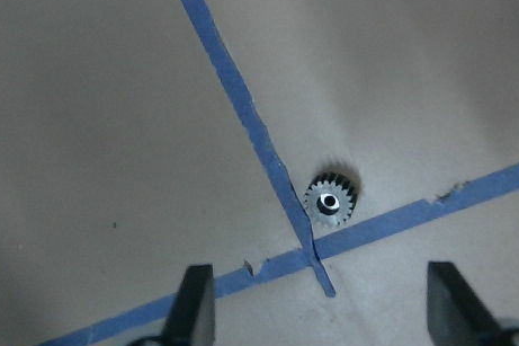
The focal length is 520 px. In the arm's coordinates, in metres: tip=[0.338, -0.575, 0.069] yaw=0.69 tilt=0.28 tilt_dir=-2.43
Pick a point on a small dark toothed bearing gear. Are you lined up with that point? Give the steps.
Small dark toothed bearing gear: at (329, 201)
Where the gripper would land: (354, 211)
Offset right in the image ≈ -0.011 m
Offset up in the image ≈ 0.004 m
Image right, in the arm's axes = (cos(yaw), sin(yaw)) = (cos(0.69), sin(0.69)) = (0.771, 0.637)
Image up, in the arm's axes = (-sin(yaw), cos(yaw)) = (-0.637, 0.771)
Move = offset right · image right + offset up · image up = -0.011 · (0.771, 0.637) + 0.004 · (-0.637, 0.771) = (-0.011, -0.004) m
New position = tip + move = (0.338, -0.575) + (-0.011, -0.004) = (0.327, -0.579) m
Length of the move = √((-0.011)² + (-0.004)²) = 0.012 m
Lined up (within 0.02 m)? 0.012 < 0.02, so yes
